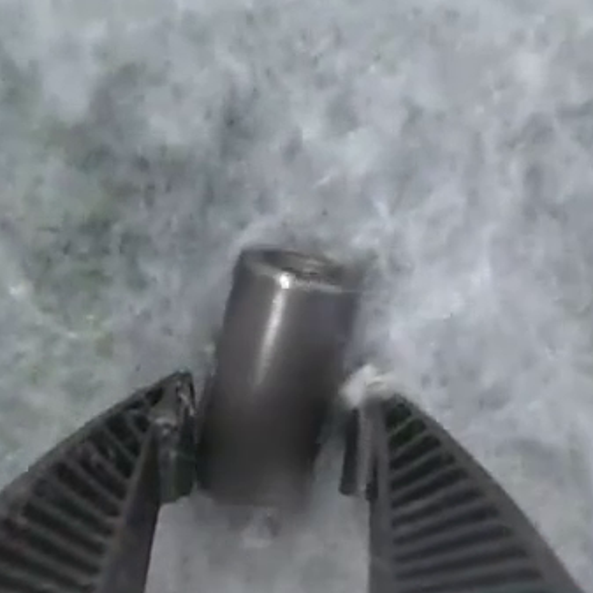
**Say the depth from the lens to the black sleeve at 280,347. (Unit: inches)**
4.6in or so.

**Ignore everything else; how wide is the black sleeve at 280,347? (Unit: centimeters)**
Around 1.9cm, I'd say.

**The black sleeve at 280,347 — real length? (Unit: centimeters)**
Estimated 4.0cm.

